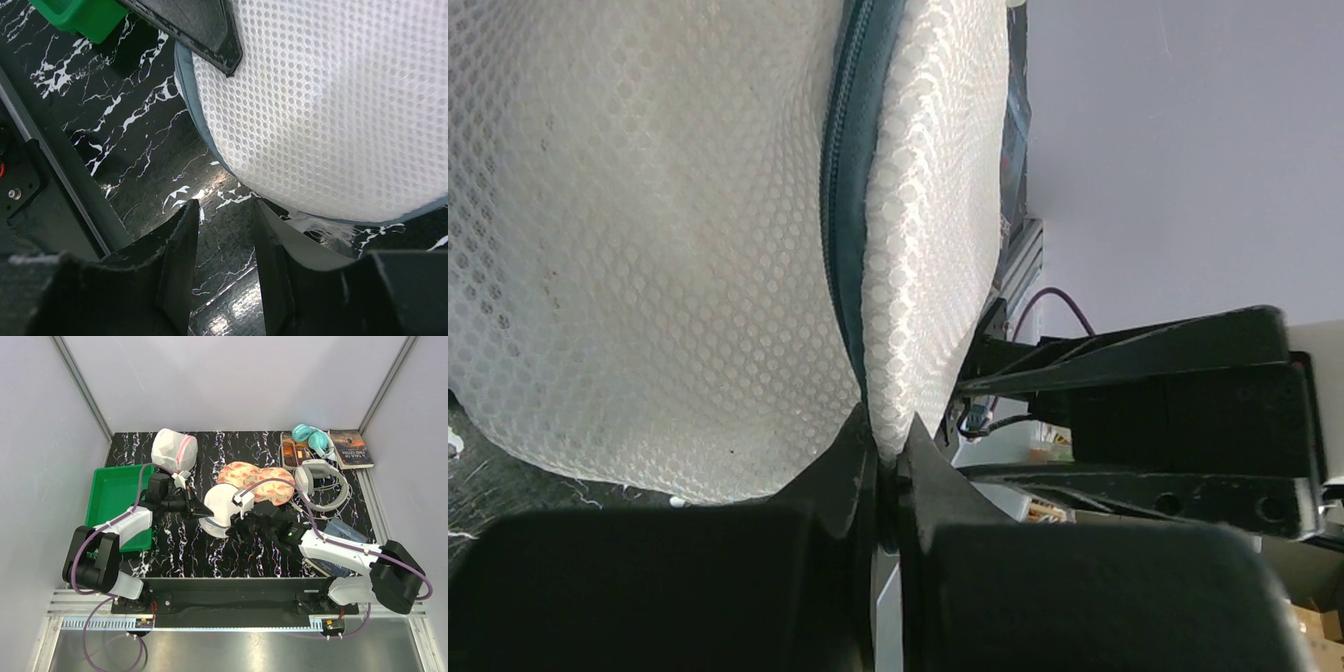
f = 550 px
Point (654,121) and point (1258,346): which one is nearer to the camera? point (654,121)
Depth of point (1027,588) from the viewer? roughly 3.1 cm
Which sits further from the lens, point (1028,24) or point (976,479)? point (1028,24)
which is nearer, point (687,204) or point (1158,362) point (687,204)
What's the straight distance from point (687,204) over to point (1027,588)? roughly 14.2 cm
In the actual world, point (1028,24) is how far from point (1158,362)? roughly 61.5 cm
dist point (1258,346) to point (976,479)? roughly 11.7 cm
